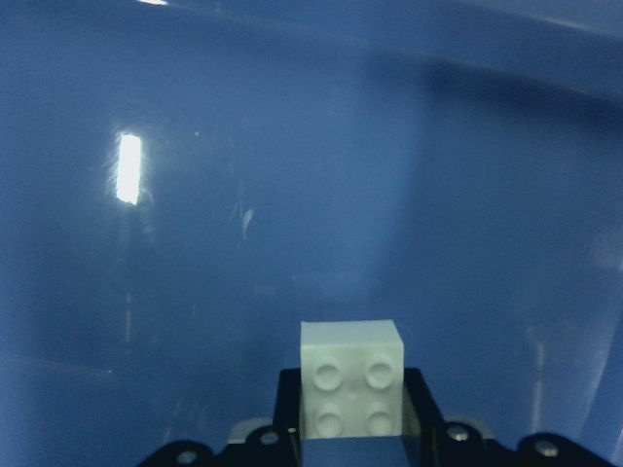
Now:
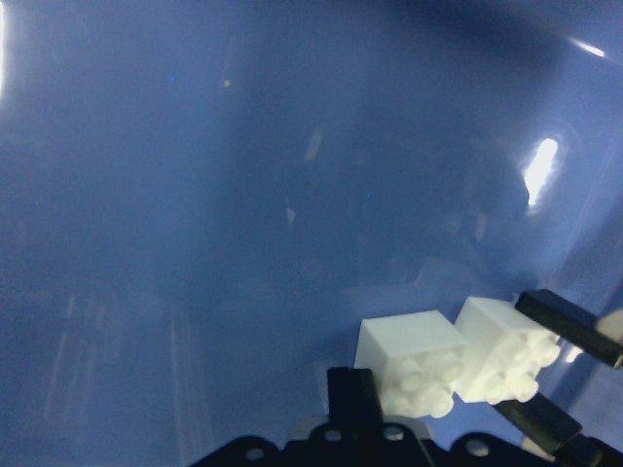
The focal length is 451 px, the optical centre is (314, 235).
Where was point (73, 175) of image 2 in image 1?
[109, 204]
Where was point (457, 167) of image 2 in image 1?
[410, 185]
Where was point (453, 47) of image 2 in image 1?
[382, 89]
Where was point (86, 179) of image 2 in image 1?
[117, 207]
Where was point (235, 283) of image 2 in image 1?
[229, 289]
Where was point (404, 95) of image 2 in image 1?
[348, 130]
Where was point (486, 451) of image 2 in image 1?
on the gripper
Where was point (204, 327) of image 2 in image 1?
[209, 327]
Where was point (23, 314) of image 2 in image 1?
[78, 309]
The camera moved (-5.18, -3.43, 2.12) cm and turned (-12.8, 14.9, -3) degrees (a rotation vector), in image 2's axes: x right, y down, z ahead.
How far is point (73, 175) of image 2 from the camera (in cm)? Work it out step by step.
Match in image 1: (109, 204)
Lens distortion: small
With the camera's turn undone = (109, 204) rotated by (12.8, -14.9, 3) degrees = (-66, 66)
Parallax in x = -66 − 73 = -139 px
Pixels from centre = -66 − 314 = -380 px
Depth = (focal length × move right − pixels from centre × move ahead) / parallax = (451 × (-5.18) − (-380) × 2.12) / (-139) = (-2336.18 − (-805.6)) / (-139) = -1530.58 / (-139) = 11.0 cm
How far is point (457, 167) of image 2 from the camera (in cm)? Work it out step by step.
Match in image 1: (410, 185)
Lens distortion: small
With the camera's turn undone = (410, 185) rotated by (12.8, -14.9, 3) degrees = (298, 83)
Parallax in x = 298 − 457 = -159 px
Pixels from centre = 298 − 314 = -16 px
Depth = (focal length × move right − pixels from centre × move ahead) / parallax = (451 × (-5.18) − (-16) × 2.12) / (-159) = (-2336.18 − (-33.92)) / (-159) = -2302.26 / (-159) = 14.5 cm
